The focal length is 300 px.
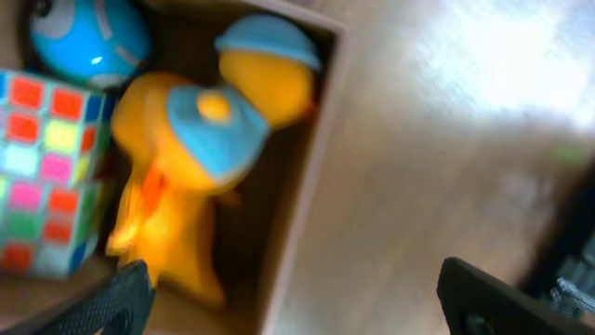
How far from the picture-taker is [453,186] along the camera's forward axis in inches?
10.87

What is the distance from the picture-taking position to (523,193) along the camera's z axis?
0.289 m

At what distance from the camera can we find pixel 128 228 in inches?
6.46

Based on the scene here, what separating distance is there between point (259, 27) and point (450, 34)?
0.184 m

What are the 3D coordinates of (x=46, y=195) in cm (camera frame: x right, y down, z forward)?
(-14.6, 1.6, 17.3)

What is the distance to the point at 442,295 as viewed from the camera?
95 mm

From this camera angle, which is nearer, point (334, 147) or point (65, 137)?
point (65, 137)

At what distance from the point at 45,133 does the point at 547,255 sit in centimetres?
43.8

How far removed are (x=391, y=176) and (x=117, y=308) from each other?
9.06 inches

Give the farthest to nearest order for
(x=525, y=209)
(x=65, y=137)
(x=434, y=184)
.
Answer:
(x=525, y=209)
(x=434, y=184)
(x=65, y=137)

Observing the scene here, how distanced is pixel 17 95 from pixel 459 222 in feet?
1.121

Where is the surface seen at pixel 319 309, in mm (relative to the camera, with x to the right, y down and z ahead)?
(20, 133, 284)

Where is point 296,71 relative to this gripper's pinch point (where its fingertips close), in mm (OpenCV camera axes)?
(0, -78, 43)

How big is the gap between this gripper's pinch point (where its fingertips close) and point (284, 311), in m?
0.209

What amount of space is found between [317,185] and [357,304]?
0.127 m

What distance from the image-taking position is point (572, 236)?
0.982 ft

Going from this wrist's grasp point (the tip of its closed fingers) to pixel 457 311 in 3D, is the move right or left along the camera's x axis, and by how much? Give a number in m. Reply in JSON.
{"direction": "right", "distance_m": 0.047}

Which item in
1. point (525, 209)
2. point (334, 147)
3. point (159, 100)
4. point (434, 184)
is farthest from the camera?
point (525, 209)

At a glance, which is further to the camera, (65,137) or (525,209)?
(525,209)

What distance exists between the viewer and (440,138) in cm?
26.4

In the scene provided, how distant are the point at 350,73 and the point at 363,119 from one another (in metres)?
0.038

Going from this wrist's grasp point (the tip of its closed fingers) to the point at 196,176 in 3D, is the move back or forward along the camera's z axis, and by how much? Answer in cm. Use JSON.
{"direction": "forward", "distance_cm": 4.4}

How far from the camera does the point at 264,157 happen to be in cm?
24.4

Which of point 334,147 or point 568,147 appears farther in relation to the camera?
point 568,147

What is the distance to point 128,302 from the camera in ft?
0.269

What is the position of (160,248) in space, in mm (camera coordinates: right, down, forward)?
(-83, 48, 181)

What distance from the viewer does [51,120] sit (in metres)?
0.165
